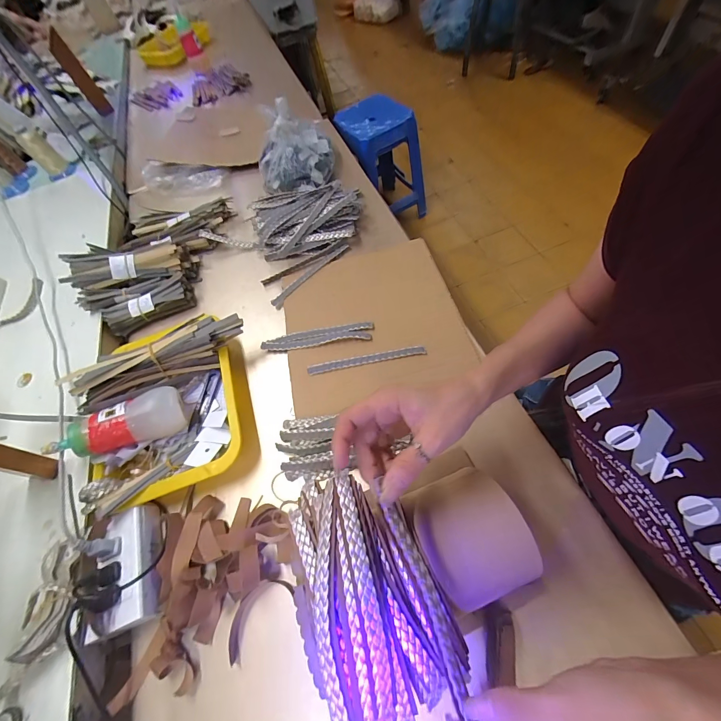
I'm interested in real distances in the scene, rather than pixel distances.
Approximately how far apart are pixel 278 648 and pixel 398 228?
631 millimetres

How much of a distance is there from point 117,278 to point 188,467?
0.393 meters

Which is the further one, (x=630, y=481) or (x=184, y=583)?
(x=184, y=583)

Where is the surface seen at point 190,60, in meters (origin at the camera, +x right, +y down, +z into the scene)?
(-0.587, -1.037, 1.160)

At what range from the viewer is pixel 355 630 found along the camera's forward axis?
0.777 ft

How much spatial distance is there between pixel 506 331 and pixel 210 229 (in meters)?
1.028

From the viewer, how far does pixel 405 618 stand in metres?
0.249

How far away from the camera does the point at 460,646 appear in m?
0.256

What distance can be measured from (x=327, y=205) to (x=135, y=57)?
4.241 ft

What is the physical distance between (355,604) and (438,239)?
1.538 meters

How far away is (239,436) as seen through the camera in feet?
1.445

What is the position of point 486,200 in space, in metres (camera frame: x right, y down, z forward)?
(0.608, -0.769, 1.614)

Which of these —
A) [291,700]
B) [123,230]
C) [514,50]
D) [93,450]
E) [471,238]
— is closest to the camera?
[291,700]

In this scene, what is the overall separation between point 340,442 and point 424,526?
0.386 ft

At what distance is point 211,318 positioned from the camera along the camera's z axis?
0.508 meters

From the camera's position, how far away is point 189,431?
47.9cm

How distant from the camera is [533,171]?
1614 mm

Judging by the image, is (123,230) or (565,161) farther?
(565,161)

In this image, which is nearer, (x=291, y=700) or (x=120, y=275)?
(x=291, y=700)

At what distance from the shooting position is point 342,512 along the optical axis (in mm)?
282

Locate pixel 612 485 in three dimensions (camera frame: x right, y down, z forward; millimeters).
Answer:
(214, 106, 284)

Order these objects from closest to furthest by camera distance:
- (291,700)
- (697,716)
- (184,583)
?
(697,716) < (291,700) < (184,583)

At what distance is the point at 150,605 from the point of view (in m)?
0.361
